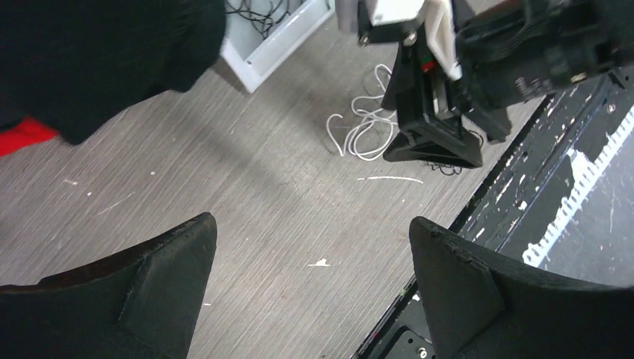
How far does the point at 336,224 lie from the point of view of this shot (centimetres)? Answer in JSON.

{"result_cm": 34.5}

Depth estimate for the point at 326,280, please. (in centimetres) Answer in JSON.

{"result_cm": 34.8}

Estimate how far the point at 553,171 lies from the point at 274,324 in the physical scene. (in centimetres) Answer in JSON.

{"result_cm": 38.7}

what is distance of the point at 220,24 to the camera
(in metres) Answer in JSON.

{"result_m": 0.092}

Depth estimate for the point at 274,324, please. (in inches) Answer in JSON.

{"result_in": 13.3}

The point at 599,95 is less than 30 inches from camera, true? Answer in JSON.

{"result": true}

